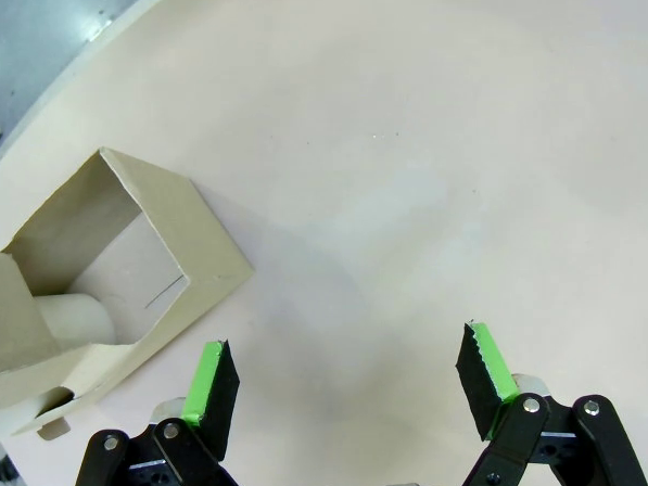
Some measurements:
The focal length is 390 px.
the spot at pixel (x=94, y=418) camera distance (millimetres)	263
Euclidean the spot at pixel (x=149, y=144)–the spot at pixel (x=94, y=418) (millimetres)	224
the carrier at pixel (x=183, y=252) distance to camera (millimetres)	172
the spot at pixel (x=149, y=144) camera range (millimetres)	267
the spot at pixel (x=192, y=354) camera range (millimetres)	253
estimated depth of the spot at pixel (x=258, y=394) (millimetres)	245
